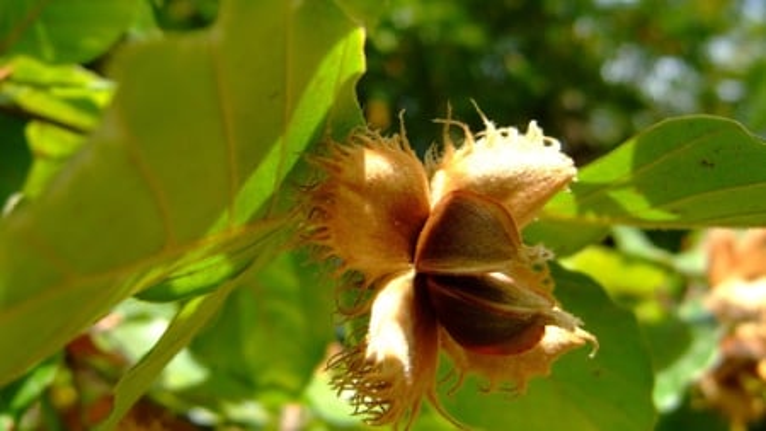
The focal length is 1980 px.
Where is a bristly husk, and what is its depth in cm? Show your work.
Position in the image: (370, 203)
Edges: (366, 280), (373, 132)
Apparent span = sqrt((373 - 366)^2 + (280 - 132)^2) = 148 px
Actual span ≈ 1.5 cm
Distance = focal length * actual span / apparent span = 1980 * 1.5 / 148 = 20.1 cm
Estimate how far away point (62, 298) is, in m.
0.174
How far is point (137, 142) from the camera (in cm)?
17.5
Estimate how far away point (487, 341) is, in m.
0.199
